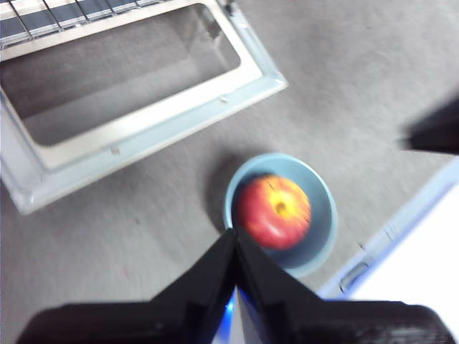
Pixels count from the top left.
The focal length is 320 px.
Question: Is the target, the apple at x=273, y=207, left or right of where the fingers are? Answer in a sentence.
Answer: Pretty sure it's right.

Question: Is the bowl at x=305, y=257 found on the right side of the jaws from the camera's view?
Answer: yes

Question: How far past the fingertips, in the pointing direction, is the apple at x=273, y=207? A rough figure will do. Tell me briefly.
Answer: 176 millimetres.

